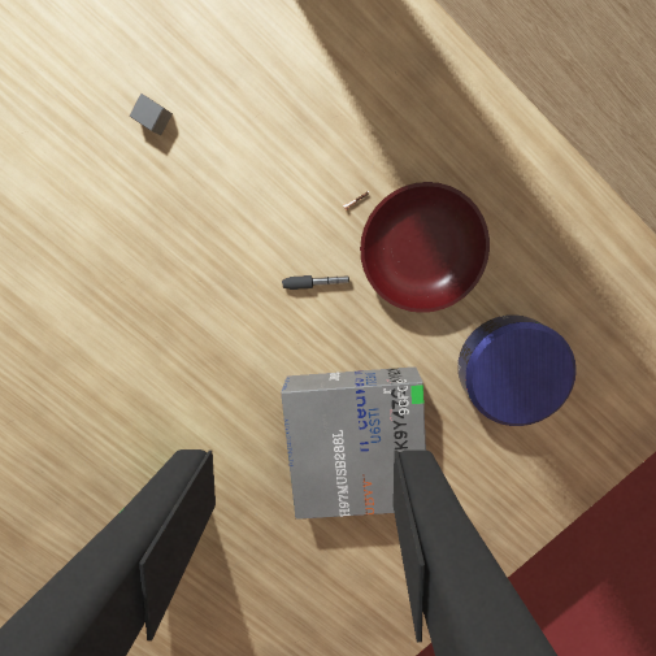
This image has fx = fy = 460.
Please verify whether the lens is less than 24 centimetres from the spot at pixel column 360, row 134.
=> nope
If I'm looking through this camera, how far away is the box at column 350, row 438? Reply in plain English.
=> It's about 36.3 centimetres away.
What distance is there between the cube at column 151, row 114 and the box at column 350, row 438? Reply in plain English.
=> They're about 28.2 centimetres apart.
